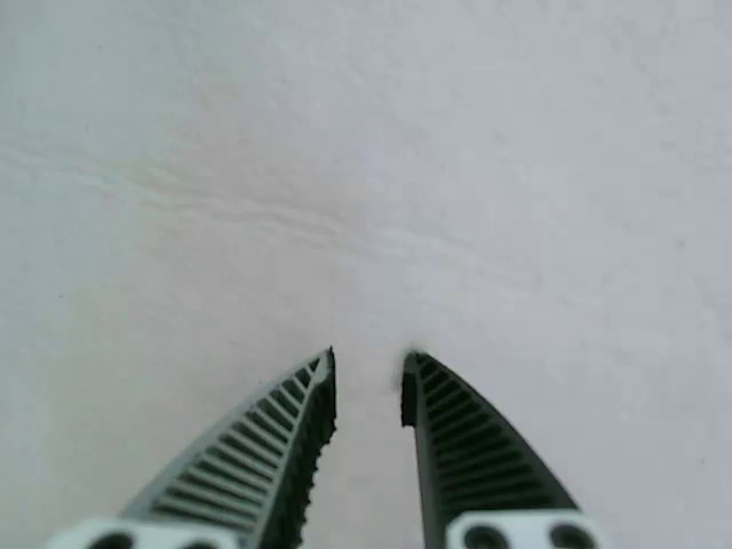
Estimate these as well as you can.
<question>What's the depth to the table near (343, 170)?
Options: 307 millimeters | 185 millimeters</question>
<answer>185 millimeters</answer>
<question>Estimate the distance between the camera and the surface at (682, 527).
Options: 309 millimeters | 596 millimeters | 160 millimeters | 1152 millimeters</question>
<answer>160 millimeters</answer>
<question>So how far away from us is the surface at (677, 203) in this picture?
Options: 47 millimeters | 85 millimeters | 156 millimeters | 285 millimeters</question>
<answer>156 millimeters</answer>
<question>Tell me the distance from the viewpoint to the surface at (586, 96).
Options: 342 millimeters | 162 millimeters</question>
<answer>162 millimeters</answer>
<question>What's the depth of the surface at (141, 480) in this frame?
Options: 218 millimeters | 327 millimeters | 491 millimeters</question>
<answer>218 millimeters</answer>
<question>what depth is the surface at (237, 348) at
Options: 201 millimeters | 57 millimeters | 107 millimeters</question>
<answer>201 millimeters</answer>
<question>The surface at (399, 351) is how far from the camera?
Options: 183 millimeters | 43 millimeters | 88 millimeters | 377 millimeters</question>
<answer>183 millimeters</answer>
